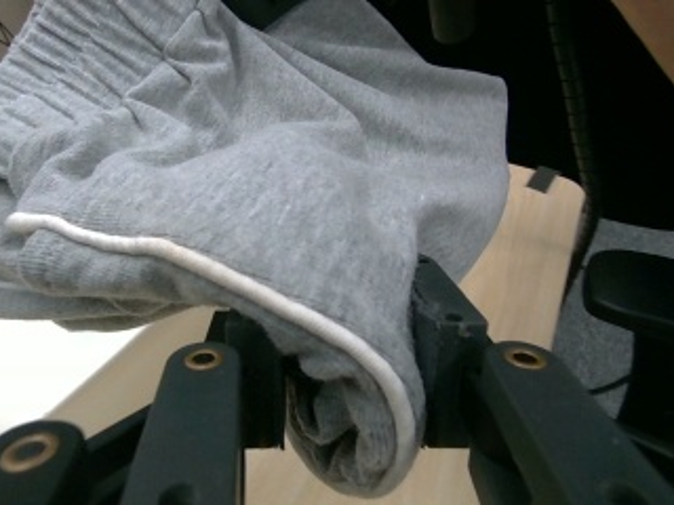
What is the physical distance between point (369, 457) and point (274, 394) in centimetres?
2.0

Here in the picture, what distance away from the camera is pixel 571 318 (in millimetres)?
1257

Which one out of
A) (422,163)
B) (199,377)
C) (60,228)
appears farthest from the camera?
(422,163)

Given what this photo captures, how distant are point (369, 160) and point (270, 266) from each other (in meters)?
0.057

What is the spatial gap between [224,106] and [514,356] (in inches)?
4.41

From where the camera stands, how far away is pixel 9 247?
0.093m

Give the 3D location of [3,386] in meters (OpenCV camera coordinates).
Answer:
(-0.232, 0.093, 0.297)

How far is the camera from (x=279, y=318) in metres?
0.080

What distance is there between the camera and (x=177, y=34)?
14.8 cm

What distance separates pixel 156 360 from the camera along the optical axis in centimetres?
29.6

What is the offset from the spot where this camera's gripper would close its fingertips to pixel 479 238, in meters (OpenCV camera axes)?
(0.037, -0.011, 0.009)

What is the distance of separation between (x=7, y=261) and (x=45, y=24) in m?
0.094

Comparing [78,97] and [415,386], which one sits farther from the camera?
[78,97]

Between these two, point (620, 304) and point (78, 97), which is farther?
point (620, 304)

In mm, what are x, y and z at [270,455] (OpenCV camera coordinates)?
(-41, 126, 280)

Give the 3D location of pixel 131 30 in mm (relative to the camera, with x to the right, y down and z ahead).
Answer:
(-69, -74, 147)

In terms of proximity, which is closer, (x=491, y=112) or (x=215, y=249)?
(x=215, y=249)

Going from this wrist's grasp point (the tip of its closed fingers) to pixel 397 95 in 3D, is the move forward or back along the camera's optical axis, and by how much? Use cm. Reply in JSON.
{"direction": "forward", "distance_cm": 3.9}

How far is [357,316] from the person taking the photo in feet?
0.267

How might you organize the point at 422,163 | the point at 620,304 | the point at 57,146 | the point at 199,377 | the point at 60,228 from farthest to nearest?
the point at 620,304, the point at 422,163, the point at 57,146, the point at 60,228, the point at 199,377

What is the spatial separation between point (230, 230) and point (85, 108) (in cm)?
8.4

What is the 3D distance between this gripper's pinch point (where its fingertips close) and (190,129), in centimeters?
6.1

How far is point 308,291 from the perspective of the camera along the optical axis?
81 mm

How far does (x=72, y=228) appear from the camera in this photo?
0.085 m

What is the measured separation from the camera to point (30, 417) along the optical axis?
28.3 cm

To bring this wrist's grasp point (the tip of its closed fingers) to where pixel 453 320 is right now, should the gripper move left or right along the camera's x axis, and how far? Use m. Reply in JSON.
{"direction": "right", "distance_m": 0.020}

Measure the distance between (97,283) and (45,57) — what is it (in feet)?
0.324
